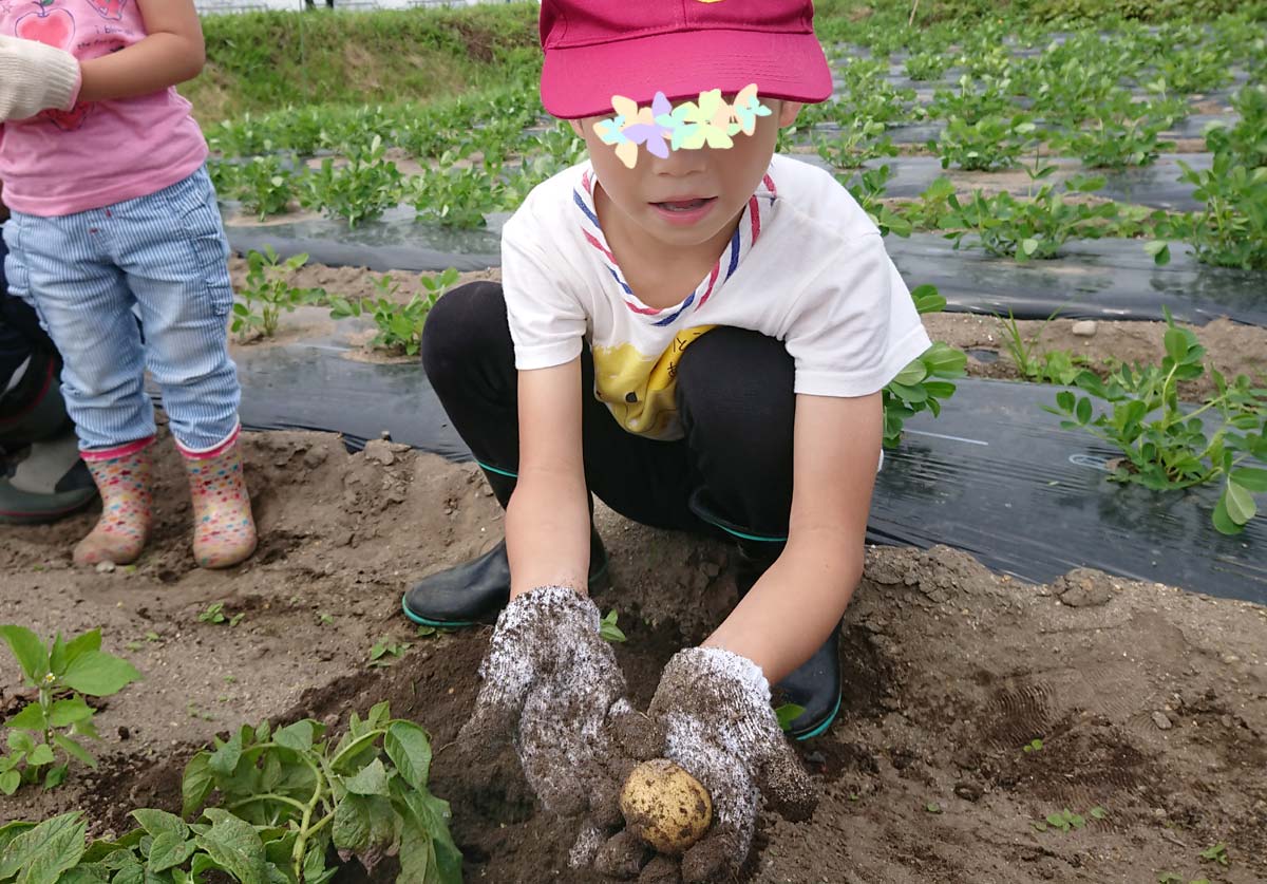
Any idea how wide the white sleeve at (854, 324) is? Approx. 10.6 cm.
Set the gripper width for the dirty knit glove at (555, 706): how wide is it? Approx. 9.7 cm.
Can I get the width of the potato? Approx. 5.0 cm.
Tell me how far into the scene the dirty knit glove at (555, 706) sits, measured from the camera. Approx. 79.5 cm.
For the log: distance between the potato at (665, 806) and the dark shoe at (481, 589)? Approx. 40.0 cm.
